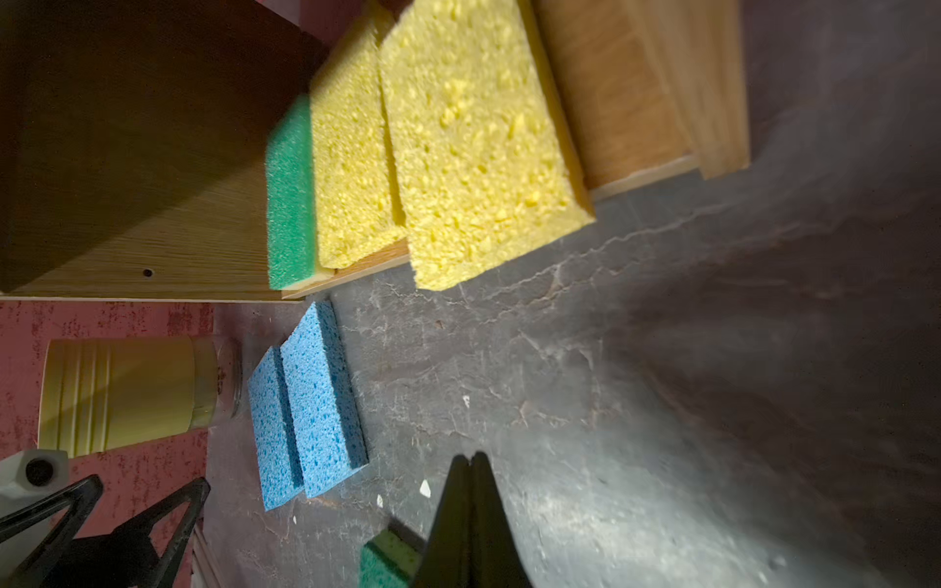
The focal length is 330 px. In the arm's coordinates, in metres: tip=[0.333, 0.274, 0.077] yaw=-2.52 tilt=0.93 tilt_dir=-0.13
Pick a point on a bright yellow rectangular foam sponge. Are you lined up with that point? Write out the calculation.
Bright yellow rectangular foam sponge: pixel (491, 184)
Where the gripper would land if lowered vertically: (553, 430)
Gap right in the image ≈ 0.000 m
Gap up in the image ≈ 0.085 m
Image right, in the arm's axes = (cos(yaw), sin(yaw)) = (cos(-2.52), sin(-2.52)) = (-0.813, -0.582)
Image up, in the arm's axes = (-sin(yaw), cos(yaw)) = (0.582, -0.813)
Move = gap right * image right + gap up * image up = 0.000 * (-0.813, -0.582) + 0.085 * (0.582, -0.813) = (0.049, -0.069) m
Goal = tip + move = (0.333, 0.274) + (0.049, -0.069) = (0.382, 0.205) m
Length of the move = sqrt(0.049^2 + (-0.069)^2) = 0.085 m
Lined up (within 0.02 m)? 0.085 >= 0.02, so no
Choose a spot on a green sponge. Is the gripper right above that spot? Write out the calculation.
Green sponge: pixel (295, 268)
Where the gripper would land if lowered vertically: (553, 430)
Gap right in the image ≈ -0.156 m
Gap up in the image ≈ 0.075 m
Image right, in the arm's axes = (cos(yaw), sin(yaw)) = (cos(-2.52), sin(-2.52)) = (-0.813, -0.582)
Image up, in the arm's axes = (-sin(yaw), cos(yaw)) = (0.582, -0.813)
Move = gap right * image right + gap up * image up = -0.156 * (-0.813, -0.582) + 0.075 * (0.582, -0.813) = (0.170, 0.030) m
Goal = tip + move = (0.333, 0.274) + (0.170, 0.030) = (0.503, 0.304) m
Length of the move = sqrt(0.170^2 + 0.030^2) = 0.173 m
Lined up (within 0.02 m)? 0.173 >= 0.02, so no
